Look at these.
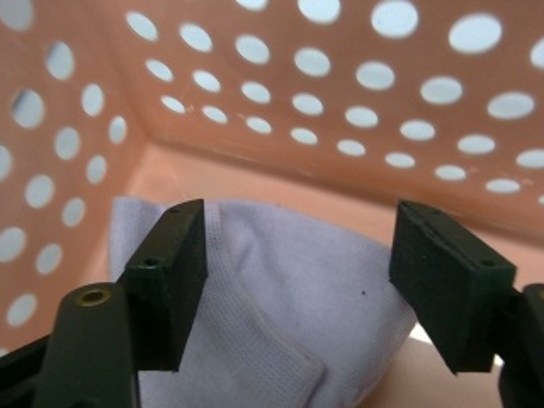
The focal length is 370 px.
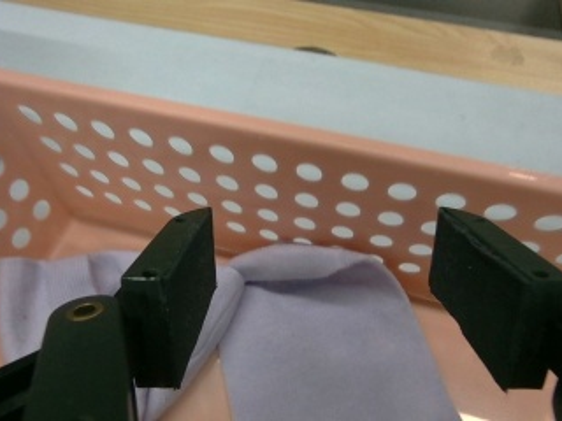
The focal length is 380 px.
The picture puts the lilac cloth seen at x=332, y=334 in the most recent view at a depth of 156mm.
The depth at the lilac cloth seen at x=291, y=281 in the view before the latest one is 89mm.
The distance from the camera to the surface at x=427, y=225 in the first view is 79mm.
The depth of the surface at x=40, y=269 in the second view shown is 154mm.
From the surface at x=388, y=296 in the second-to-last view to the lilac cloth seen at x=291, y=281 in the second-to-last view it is 23mm.
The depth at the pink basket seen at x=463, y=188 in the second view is 111mm.
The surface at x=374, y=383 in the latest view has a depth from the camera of 144mm.
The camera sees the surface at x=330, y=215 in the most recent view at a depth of 139mm.
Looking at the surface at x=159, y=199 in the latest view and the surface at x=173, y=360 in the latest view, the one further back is the surface at x=159, y=199 in the latest view.
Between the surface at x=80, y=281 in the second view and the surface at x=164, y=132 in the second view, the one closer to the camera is the surface at x=164, y=132 in the second view.
